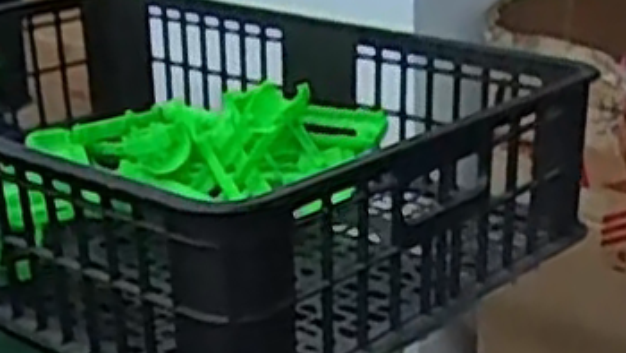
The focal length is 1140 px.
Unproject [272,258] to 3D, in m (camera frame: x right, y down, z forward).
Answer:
(-0.022, 0.045, 0.618)

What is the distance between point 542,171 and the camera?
2.766 ft

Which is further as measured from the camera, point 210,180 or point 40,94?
point 40,94

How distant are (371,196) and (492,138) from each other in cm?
12.2

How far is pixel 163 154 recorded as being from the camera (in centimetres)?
98.2

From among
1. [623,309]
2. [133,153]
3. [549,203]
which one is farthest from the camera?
[623,309]

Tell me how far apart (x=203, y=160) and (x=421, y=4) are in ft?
2.315

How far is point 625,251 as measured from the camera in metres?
1.468

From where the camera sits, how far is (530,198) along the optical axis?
84.5 cm

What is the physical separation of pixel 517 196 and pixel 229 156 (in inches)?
10.31

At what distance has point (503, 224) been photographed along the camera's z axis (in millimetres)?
841

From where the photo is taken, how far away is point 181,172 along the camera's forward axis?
0.956 meters

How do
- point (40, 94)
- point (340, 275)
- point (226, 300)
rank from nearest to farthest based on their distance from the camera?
point (226, 300), point (340, 275), point (40, 94)

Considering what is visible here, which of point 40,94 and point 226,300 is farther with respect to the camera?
point 40,94

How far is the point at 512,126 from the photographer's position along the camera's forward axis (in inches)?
30.99

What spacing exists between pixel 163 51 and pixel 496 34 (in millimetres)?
528

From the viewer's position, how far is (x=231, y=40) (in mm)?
1157

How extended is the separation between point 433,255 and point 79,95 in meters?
0.623

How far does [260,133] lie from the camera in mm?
993

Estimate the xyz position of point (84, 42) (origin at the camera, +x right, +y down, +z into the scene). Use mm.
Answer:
(-239, -140, 1215)

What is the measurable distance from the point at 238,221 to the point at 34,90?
710 mm

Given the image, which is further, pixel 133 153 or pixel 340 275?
pixel 133 153

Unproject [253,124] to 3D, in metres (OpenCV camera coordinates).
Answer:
(-0.052, -0.045, 0.997)
